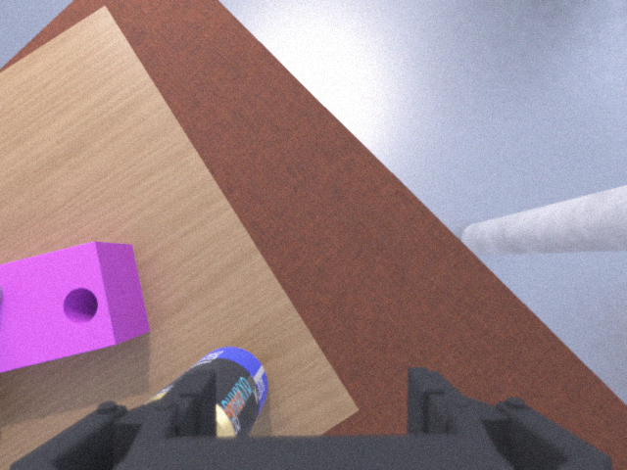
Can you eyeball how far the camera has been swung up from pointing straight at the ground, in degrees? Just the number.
4

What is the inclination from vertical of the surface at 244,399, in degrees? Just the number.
0

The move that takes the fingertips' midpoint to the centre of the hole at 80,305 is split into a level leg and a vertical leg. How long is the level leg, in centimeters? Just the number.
18

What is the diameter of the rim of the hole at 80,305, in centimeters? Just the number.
3

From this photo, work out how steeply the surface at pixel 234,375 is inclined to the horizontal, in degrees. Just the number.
90

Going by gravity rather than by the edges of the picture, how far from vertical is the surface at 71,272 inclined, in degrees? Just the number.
90

